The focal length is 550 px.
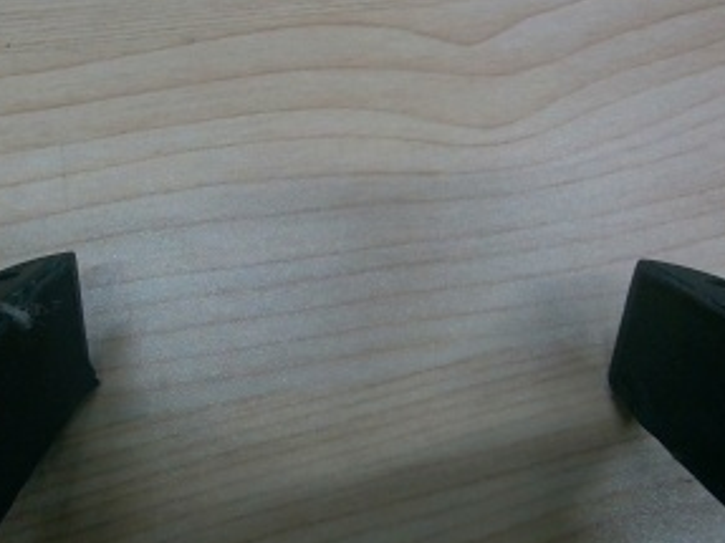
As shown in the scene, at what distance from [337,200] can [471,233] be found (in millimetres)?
28

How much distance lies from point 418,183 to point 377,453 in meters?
0.055

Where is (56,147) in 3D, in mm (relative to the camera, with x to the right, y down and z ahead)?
(-65, -26, 110)

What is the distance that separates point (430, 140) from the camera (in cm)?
12.1

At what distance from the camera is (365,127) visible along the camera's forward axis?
0.121 m

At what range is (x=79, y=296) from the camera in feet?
0.262

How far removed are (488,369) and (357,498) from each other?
3.3 cm

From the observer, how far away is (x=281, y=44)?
0.419 feet

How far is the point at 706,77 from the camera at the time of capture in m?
0.137

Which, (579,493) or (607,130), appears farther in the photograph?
(607,130)

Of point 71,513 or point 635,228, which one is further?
point 635,228

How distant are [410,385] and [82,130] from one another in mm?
87

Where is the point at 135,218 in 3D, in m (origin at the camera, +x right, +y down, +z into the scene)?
(-0.046, -0.011, 0.106)

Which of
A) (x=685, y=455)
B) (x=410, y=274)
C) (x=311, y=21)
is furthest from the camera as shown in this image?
(x=311, y=21)

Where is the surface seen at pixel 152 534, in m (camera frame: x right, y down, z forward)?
(-0.034, 0.042, 0.085)

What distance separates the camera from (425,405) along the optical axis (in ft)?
0.323

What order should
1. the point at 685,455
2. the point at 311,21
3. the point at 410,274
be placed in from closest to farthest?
the point at 685,455 < the point at 410,274 < the point at 311,21

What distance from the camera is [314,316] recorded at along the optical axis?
4.03 inches

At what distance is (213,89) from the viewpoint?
120 mm

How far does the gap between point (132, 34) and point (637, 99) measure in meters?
0.119

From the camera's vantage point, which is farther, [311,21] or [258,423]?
[311,21]

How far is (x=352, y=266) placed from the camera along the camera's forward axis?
0.108 m
